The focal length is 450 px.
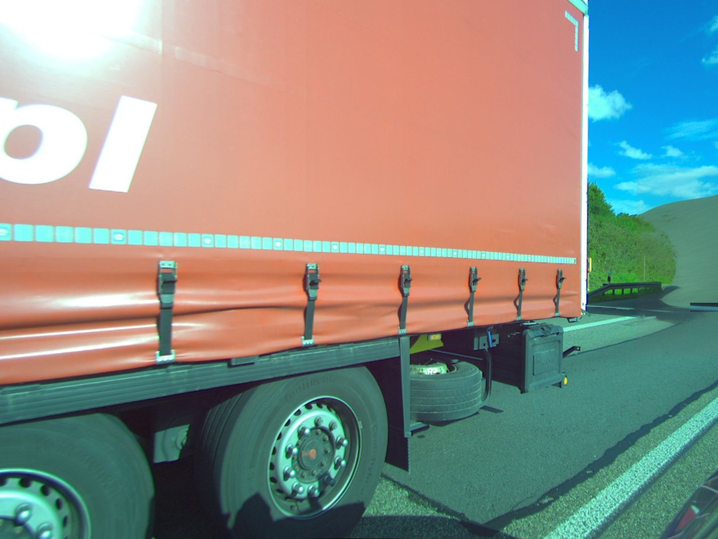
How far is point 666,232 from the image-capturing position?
14018 millimetres

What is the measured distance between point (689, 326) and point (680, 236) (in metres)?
4.55

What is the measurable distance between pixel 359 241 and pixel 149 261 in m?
1.33

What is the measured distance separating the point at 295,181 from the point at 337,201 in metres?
0.26

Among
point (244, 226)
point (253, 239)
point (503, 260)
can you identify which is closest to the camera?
point (253, 239)

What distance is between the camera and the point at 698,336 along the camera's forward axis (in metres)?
9.68

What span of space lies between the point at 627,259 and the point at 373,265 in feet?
133

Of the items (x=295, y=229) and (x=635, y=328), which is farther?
(x=635, y=328)

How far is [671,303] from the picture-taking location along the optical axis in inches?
537

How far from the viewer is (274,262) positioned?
7.87 feet

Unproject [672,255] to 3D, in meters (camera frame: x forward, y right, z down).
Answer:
(13.60, 9.49, -0.40)

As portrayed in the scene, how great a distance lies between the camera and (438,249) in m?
3.27

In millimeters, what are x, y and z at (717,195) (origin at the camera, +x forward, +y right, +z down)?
(13023, 10422, -2078)

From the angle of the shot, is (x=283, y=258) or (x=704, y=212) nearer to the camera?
(x=283, y=258)

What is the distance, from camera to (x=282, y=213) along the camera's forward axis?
2496mm

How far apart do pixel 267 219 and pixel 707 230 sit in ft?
55.6

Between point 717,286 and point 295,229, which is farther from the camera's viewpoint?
point 717,286

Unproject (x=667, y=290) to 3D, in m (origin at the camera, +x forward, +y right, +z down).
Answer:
(13.69, 9.42, 0.61)

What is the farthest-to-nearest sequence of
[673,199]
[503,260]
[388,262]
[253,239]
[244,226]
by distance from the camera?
[673,199], [503,260], [388,262], [244,226], [253,239]

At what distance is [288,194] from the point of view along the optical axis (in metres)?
1.97

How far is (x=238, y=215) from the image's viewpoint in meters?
2.35

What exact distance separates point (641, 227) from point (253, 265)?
59.7 m

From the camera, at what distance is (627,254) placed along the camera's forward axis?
37709mm
